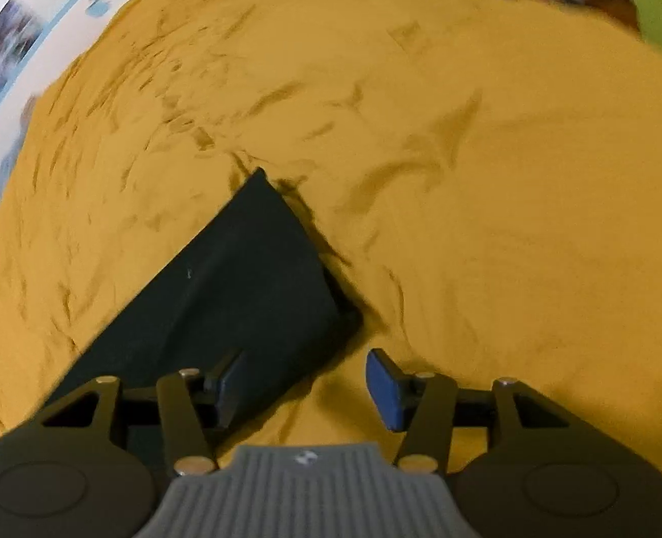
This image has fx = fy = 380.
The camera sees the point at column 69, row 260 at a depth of 53.0 cm.
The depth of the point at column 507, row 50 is 21.2 cm.
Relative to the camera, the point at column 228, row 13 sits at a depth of 65.7 cm.
